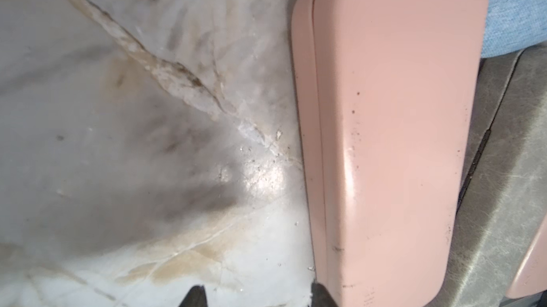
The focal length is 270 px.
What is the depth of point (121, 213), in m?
0.103
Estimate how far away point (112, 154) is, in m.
0.095
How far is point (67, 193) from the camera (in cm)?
9.4
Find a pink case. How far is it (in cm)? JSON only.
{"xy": [389, 19], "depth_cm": 8.3}
